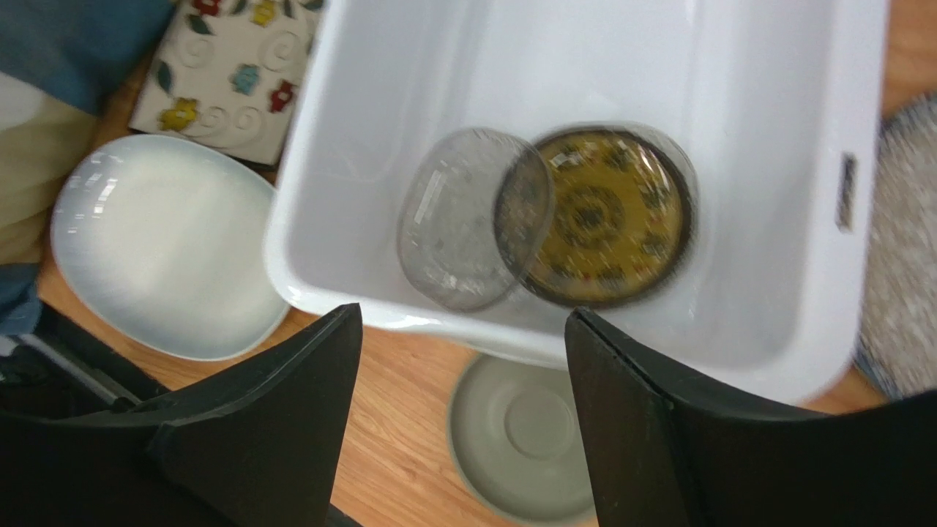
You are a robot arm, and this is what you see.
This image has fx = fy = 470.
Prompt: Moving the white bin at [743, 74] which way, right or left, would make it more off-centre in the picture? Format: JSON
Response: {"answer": "right"}

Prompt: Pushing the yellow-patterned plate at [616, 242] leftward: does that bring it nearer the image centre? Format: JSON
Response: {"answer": "yes"}

